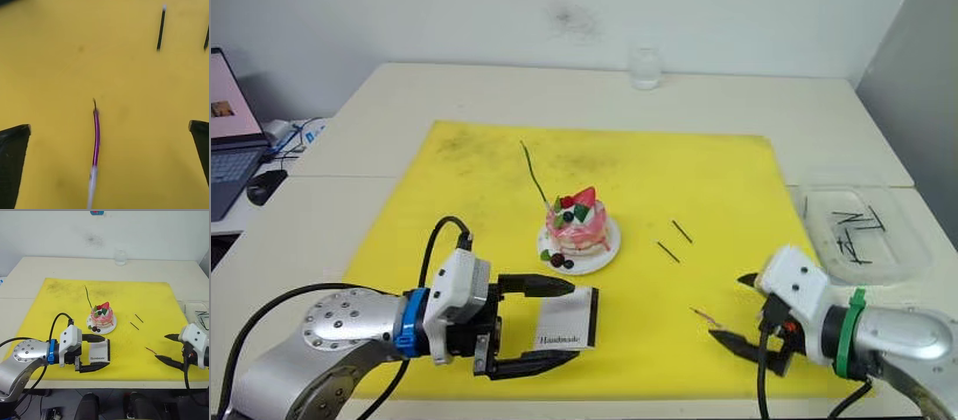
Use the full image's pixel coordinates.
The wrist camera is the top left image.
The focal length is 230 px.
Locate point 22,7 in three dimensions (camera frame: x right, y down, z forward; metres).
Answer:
(-0.080, -0.094, 0.217)

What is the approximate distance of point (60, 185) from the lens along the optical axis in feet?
0.474

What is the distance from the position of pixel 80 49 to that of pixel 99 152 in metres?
0.092

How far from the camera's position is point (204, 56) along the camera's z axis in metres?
0.207

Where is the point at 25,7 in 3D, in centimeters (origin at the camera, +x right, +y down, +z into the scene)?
(-7.7, -9.5, 21.7)

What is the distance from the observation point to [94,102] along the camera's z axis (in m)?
0.177

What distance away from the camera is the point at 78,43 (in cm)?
20.1

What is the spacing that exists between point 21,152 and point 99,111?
91 mm

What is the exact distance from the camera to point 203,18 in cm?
22.8

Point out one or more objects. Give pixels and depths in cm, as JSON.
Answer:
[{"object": "reddish candle", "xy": [97, 142], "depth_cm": 16.1}]

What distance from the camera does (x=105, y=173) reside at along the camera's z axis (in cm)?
15.3

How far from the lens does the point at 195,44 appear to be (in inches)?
8.34

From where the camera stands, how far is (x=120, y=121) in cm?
17.1

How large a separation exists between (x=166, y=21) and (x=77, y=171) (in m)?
0.162
